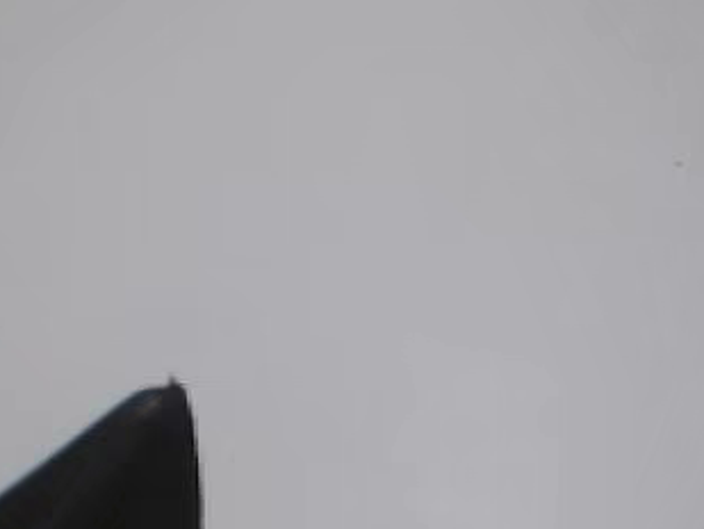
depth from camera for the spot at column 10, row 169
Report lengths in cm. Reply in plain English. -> Around 45 centimeters.
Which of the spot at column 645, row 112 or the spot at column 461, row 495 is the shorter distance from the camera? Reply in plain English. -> The closer one is the spot at column 461, row 495.
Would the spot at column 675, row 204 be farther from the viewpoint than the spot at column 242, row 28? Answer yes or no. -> No.
